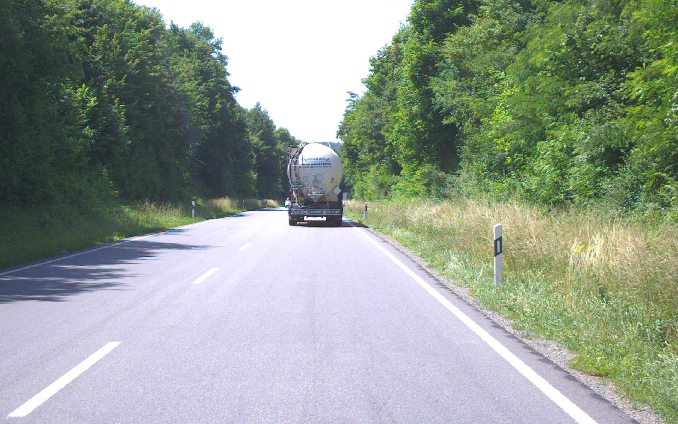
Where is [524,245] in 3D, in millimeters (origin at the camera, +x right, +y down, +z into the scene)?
(3280, 657, 21175)

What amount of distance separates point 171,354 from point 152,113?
212ft

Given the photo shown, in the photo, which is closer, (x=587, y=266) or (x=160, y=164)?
(x=587, y=266)

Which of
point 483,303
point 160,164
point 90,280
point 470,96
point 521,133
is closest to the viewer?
point 483,303

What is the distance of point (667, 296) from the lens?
12008mm

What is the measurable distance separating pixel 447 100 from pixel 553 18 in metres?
16.4

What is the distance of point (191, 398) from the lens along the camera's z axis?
8.92 metres

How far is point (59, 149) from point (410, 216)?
13937 mm

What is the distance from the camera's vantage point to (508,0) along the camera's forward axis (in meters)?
46.5

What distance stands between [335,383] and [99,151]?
56827 millimetres

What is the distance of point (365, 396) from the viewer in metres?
9.15

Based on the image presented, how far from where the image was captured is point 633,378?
10.2 metres

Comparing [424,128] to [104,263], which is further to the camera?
[424,128]

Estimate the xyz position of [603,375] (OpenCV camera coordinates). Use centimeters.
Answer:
(229, 143, 1037)

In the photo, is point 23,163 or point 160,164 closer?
point 23,163

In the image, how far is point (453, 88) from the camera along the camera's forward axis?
5563cm

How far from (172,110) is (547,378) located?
68339mm

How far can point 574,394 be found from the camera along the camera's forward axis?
926 centimetres

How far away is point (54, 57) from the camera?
45.4m

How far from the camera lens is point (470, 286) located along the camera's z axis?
67.3ft

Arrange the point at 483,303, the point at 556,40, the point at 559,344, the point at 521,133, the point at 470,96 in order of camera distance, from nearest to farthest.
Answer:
the point at 559,344 < the point at 483,303 < the point at 556,40 < the point at 521,133 < the point at 470,96

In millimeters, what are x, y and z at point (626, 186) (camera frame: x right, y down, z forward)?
(6491, -465, 27047)

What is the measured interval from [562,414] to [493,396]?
3.02ft
